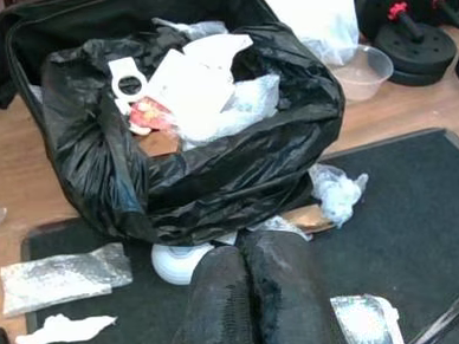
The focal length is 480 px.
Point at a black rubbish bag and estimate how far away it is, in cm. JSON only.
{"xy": [199, 194], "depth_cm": 77.3}
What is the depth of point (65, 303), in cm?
77.8
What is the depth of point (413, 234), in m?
0.898
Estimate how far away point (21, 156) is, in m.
1.011
